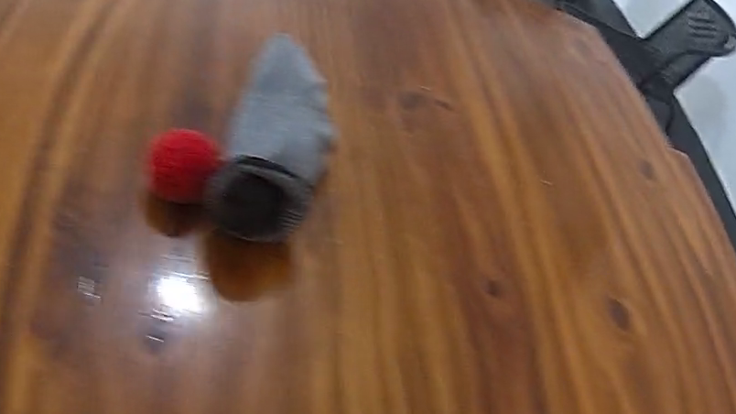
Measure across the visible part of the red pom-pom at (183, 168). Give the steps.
Real span ≈ 4.1 cm
Edges: (182, 205), (186, 129)
Span in pixels = √((186 − 182)² + (205 − 129)²) = 76 px
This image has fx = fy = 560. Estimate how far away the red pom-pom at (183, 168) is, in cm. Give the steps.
Distance = focal length × real span ÷ span in pixels = 560 × 4.1 ÷ 76 = 30.2 cm
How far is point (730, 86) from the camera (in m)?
1.629
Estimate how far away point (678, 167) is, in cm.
53.0
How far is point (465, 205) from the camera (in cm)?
37.3
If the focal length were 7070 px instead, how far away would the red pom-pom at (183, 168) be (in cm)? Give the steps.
Distance = focal length × real span ÷ span in pixels = 7070 × 4.1 ÷ 76 = 381.4 cm
